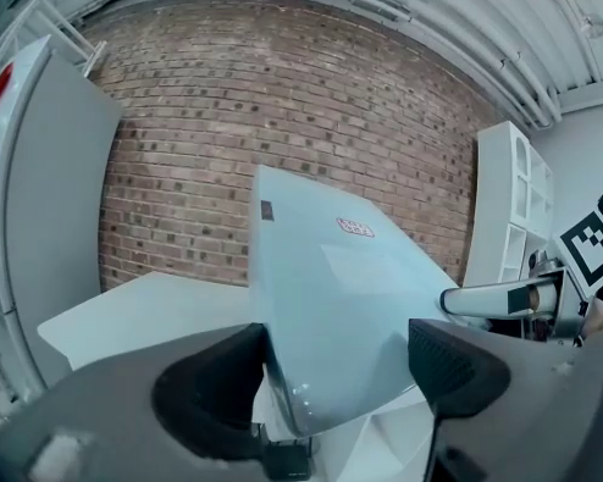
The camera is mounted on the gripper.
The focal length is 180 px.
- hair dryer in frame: no
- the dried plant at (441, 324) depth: not in view
